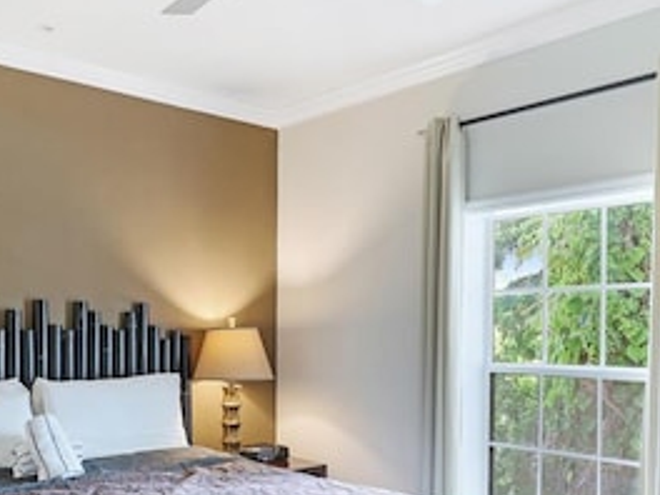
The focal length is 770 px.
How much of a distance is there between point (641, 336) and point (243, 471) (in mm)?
1802

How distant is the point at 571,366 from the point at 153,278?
7.34ft

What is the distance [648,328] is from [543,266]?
64 cm

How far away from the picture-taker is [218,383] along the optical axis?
4508 millimetres

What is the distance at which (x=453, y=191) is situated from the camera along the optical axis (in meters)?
3.88

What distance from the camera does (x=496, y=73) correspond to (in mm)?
3891

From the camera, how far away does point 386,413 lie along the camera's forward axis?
4.17 metres

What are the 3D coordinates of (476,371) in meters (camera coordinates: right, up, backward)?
(0.73, -0.63, -3.91)

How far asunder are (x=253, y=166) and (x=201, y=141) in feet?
1.35

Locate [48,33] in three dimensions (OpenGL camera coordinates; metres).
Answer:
(-1.33, 0.99, -3.65)

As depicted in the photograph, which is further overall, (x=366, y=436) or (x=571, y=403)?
(x=366, y=436)

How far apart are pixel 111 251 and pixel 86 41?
3.50 ft

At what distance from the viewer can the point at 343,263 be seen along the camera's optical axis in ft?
14.8

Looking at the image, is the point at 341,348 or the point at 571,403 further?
the point at 341,348

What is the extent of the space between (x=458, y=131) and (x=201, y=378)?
1877 millimetres

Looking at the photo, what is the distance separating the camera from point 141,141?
4318 millimetres

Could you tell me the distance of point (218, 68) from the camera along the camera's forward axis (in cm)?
419

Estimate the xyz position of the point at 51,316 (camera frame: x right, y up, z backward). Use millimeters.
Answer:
(-1433, -353, -3812)

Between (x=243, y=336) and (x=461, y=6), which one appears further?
(x=243, y=336)

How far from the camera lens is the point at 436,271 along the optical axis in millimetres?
3899

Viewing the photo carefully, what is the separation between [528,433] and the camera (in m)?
3.73
